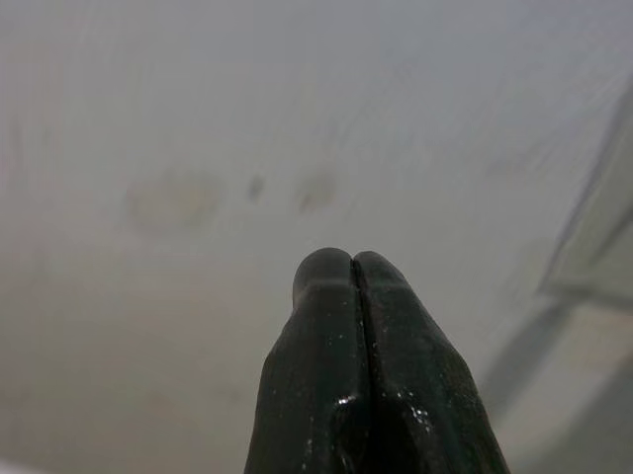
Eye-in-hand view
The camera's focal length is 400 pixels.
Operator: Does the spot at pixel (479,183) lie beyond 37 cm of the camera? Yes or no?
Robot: No.
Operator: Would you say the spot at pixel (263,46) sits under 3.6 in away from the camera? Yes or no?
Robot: No.
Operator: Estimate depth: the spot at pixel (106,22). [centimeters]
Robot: 21.8 cm.
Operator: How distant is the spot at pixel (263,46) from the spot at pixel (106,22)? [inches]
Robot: 3.6 in.
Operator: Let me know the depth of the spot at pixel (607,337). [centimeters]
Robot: 22.5 cm.
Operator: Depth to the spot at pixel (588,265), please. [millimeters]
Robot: 210 mm.
